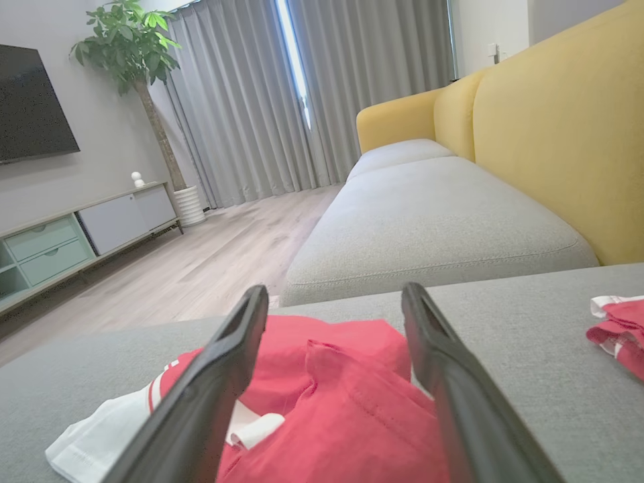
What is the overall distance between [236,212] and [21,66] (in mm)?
1883

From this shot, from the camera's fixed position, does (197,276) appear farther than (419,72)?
No

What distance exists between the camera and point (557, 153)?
0.664 meters

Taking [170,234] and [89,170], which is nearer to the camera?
[89,170]

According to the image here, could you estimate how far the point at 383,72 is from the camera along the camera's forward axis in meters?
3.328

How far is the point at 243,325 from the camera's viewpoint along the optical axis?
0.285 ft

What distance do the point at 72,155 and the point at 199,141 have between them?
4.893 feet

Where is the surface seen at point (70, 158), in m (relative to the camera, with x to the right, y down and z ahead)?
(-1.904, -0.625, 2.551)

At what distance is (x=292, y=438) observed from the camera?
0.555ft

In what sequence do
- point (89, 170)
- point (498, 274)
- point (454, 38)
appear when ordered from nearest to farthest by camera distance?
point (498, 274) < point (89, 170) < point (454, 38)

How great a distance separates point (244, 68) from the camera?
11.684ft

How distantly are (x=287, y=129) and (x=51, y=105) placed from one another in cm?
202.6

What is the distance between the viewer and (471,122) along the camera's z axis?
1457 millimetres

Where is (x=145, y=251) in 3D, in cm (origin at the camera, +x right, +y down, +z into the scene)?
(-147.2, 8.4, 278.8)

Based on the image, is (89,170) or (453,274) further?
(89,170)

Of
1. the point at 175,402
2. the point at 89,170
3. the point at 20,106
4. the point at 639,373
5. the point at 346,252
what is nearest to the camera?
the point at 175,402

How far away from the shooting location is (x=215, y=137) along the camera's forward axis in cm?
385.0

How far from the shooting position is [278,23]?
335.9cm

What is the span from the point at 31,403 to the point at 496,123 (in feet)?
4.221

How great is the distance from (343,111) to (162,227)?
2.097 meters

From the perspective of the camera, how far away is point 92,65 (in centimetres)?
288.8

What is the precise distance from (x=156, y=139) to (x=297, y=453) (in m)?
3.686

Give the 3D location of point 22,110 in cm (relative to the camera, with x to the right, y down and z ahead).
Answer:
(-195.9, -85.9, 219.6)
